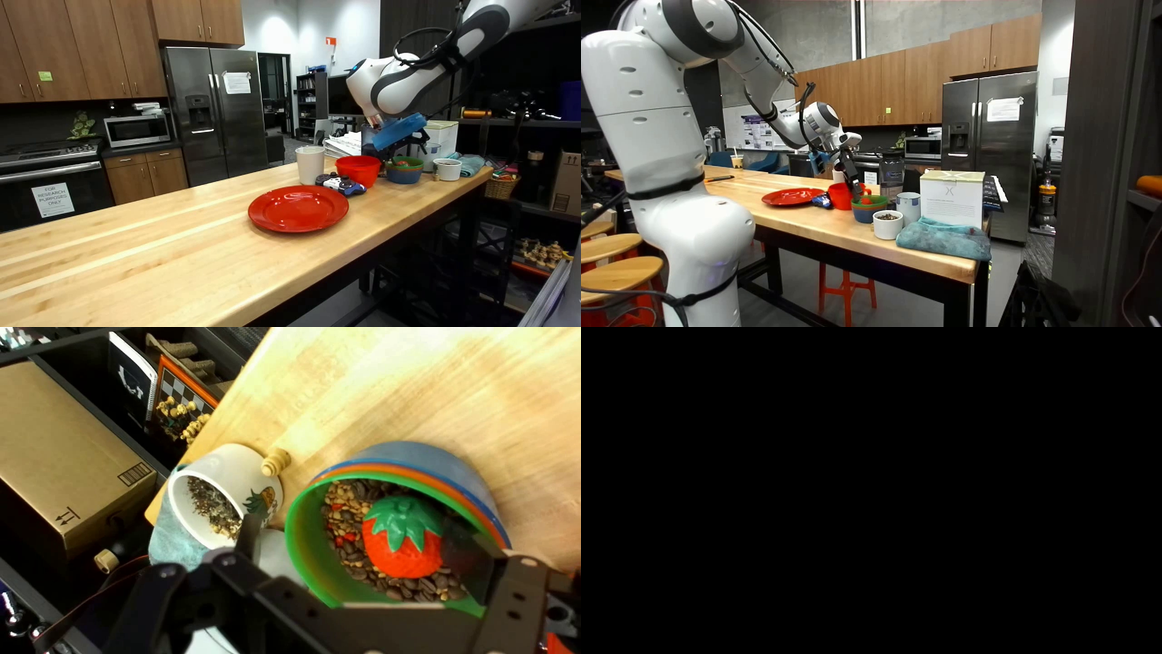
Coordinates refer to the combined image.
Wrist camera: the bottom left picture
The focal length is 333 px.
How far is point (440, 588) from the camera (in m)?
0.200
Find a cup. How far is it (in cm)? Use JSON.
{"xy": [246, 478], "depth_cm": 24.7}
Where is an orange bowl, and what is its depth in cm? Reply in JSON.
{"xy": [394, 467], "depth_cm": 16.1}
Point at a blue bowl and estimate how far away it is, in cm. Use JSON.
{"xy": [417, 452], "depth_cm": 17.8}
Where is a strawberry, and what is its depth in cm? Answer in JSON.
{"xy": [403, 538], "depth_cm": 17.6}
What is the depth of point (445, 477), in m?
0.155
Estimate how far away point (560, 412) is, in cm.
15.5
